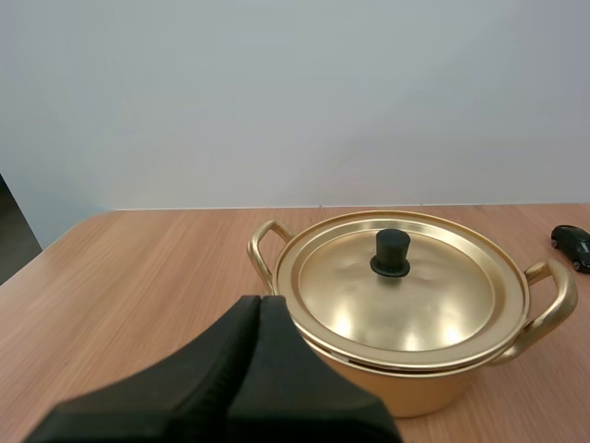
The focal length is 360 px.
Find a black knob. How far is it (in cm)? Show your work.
Position in the image: (390, 263)
Endpoints: (389, 229), (389, 276)
Apparent size = 276 - 229 = 47 px
True size ≈ 3.1 cm
Depth = focal length × true size / apparent size = 360 × 3.1 / 47 = 23.7 cm
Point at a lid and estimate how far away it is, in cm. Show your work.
Position in the image: (392, 290)
Endpoints: (274, 277), (529, 304)
Apparent size = √((529 - 274)² + (304 - 277)²) = 256 px
True size ≈ 15.9 cm
Depth = focal length × true size / apparent size = 360 × 15.9 / 256 = 22.4 cm
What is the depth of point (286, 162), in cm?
46.7
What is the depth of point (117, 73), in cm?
42.0
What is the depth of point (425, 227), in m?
0.295
